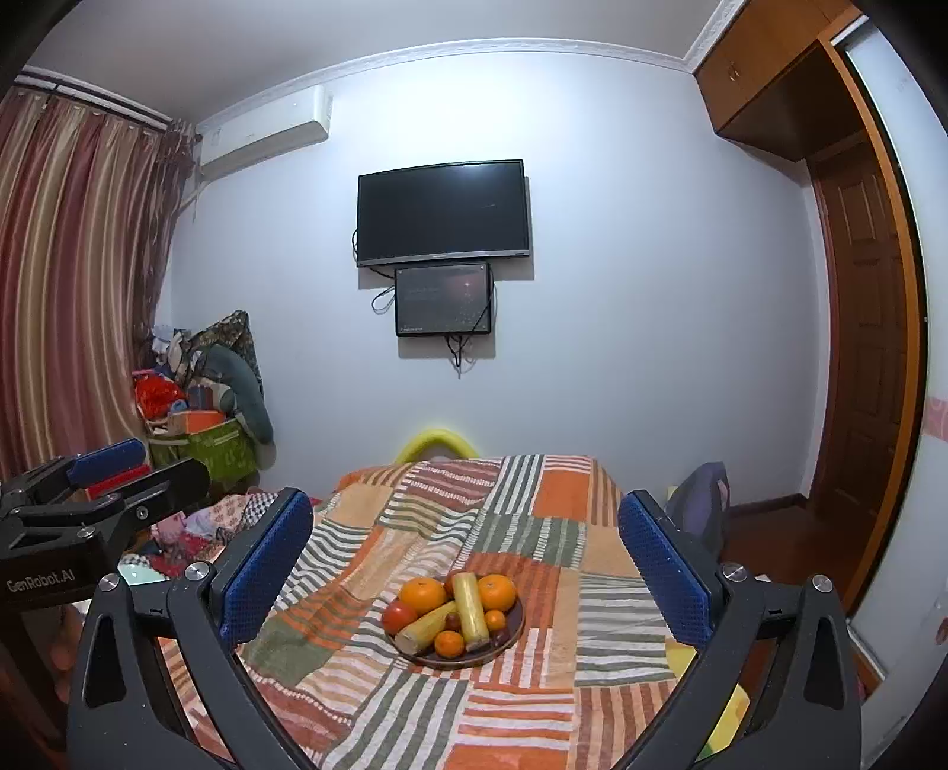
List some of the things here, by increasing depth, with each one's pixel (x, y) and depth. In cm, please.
1. patchwork cloth: [588, 670], 32.4 cm
2. orange fruit: [448, 644], 36.6 cm
3. yellow corn cob piece: [416, 637], 36.6 cm
4. yellow corn cob piece: [475, 633], 37.7 cm
5. orange fruit: [398, 615], 40.5 cm
6. orange fruit: [495, 620], 40.6 cm
7. brown round plate: [515, 616], 42.9 cm
8. orange fruit: [496, 592], 44.8 cm
9. orange fruit: [425, 595], 44.9 cm
10. white air conditioner: [300, 119], 129.0 cm
11. black wall-mounted television: [479, 209], 135.6 cm
12. black small monitor: [438, 300], 142.5 cm

